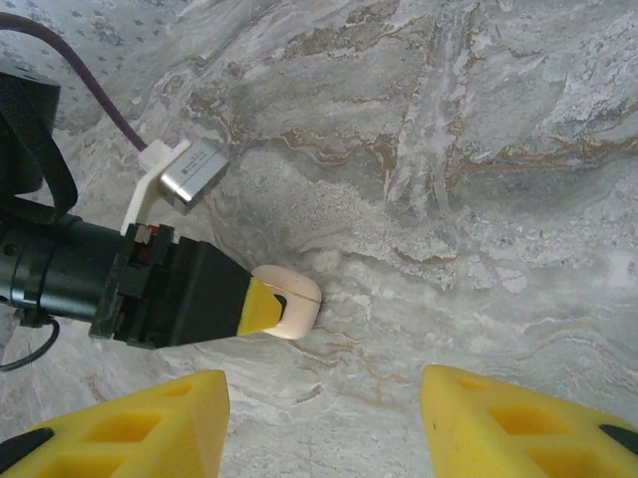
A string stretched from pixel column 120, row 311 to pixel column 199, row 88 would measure 35.4 cm.
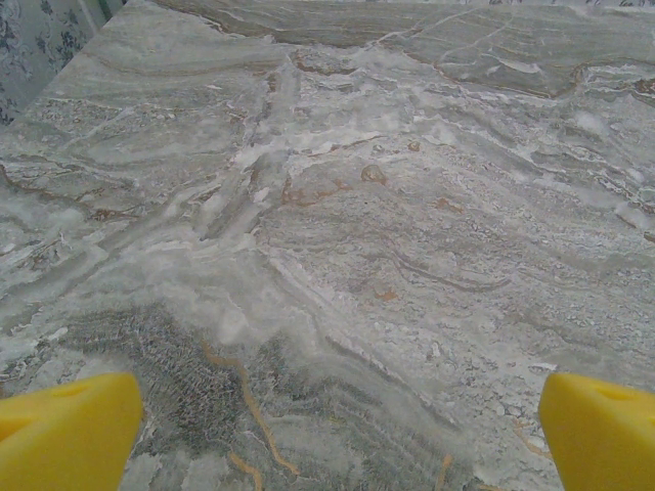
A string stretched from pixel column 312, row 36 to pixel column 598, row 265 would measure 25.9 cm.
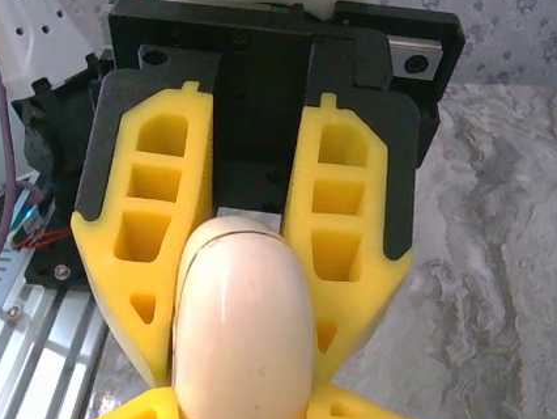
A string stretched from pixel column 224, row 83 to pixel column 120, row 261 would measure 6.3 cm.
